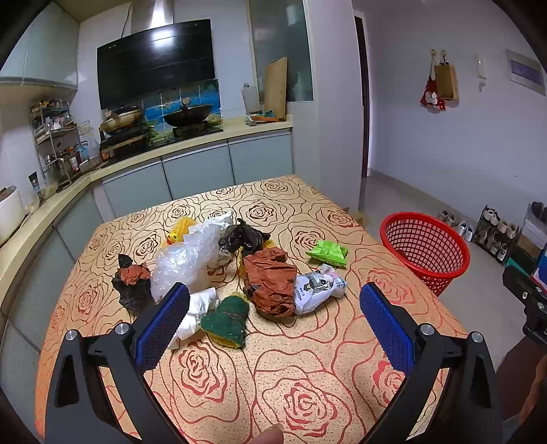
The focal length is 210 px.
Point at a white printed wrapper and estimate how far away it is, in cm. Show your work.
Location: (314, 287)
Opposite edges: (294, 298), (340, 277)
Size in pixels = sqrt((340 - 294)**2 + (298 - 277)**2) = 51 px
Real size ~ 6.0 cm
Depth = focal length * real size / size in pixels = 210 * 6.0 / 51 = 24.7 cm
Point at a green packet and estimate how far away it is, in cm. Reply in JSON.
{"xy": [327, 252], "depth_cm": 29.8}
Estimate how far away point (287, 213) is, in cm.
44.4
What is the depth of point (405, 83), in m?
1.408
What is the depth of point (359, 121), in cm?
98.7
